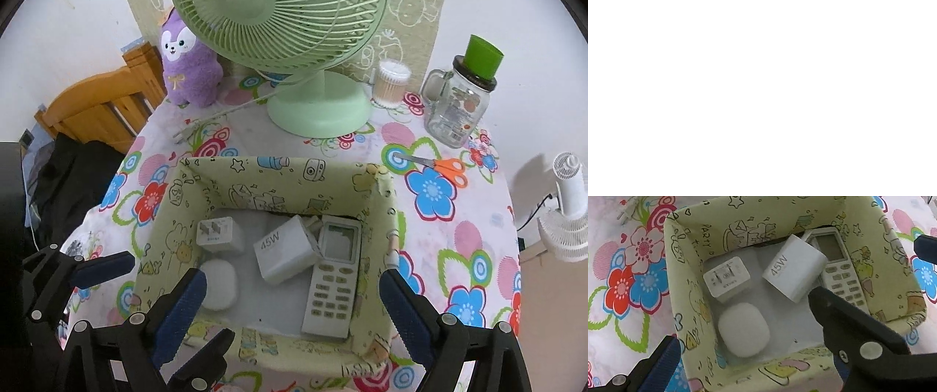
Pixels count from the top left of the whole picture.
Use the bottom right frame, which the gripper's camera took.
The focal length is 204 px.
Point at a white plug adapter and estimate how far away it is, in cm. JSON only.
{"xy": [726, 279], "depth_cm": 18.4}
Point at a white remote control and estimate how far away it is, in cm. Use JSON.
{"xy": [840, 266], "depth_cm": 21.3}
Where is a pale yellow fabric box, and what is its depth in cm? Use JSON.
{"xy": [700, 316], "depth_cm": 16.0}
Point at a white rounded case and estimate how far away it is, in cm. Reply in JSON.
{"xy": [744, 331], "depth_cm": 19.4}
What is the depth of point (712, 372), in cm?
14.4
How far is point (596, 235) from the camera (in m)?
0.27
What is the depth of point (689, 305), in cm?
14.3
